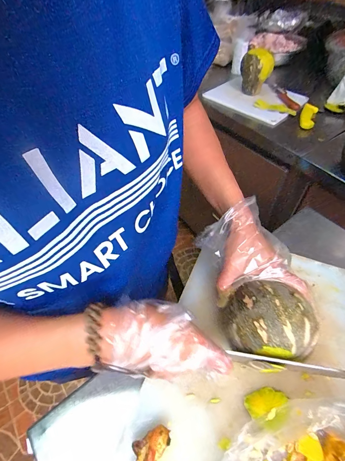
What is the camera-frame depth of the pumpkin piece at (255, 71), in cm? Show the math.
Edges: (269, 51), (242, 92)
Real span across the view ≈ 15.2 cm
Span in pixels = √((269 - 242)² + (92 - 51)²) = 49 px
Focal length ≈ 250 px
Depth = focal length · real span / span in pixels = 250 · 15.2 / 49 = 77.6 cm
